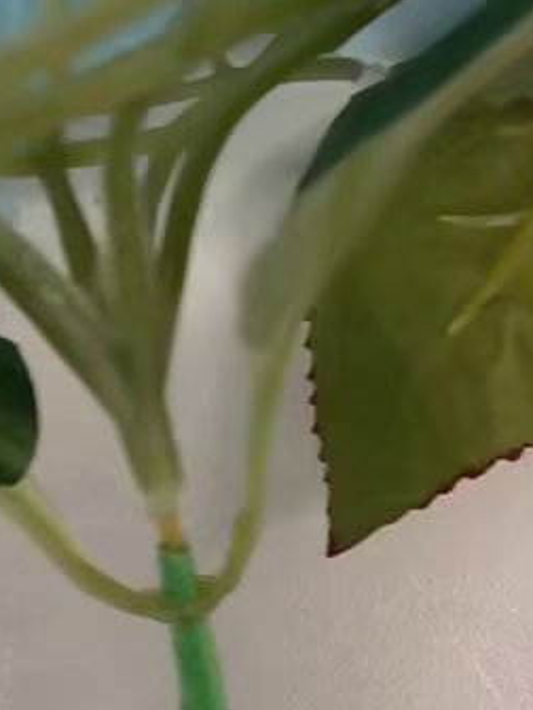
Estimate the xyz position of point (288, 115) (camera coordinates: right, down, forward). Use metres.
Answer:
(0.003, -0.028, 0.100)

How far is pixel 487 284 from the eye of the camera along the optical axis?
0.098 meters

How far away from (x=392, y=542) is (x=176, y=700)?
3.4 cm

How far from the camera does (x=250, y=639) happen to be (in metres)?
0.102

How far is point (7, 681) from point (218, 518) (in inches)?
1.39

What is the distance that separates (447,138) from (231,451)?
44 millimetres

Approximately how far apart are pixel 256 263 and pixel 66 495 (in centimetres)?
3.7

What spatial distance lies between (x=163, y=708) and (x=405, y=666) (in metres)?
0.031

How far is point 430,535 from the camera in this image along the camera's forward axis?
101 mm

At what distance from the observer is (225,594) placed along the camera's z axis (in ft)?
0.333

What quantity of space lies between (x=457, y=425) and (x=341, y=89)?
0.041m

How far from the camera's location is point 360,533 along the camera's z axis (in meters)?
0.101

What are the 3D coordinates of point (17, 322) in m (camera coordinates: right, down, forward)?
(-0.030, -0.004, 0.101)

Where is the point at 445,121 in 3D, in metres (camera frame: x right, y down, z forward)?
(0.020, -0.026, 0.096)

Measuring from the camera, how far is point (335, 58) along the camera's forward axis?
9.9cm

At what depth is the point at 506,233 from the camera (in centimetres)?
9.8

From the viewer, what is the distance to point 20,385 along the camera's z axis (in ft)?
0.331

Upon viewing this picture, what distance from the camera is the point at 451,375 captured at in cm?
9.9
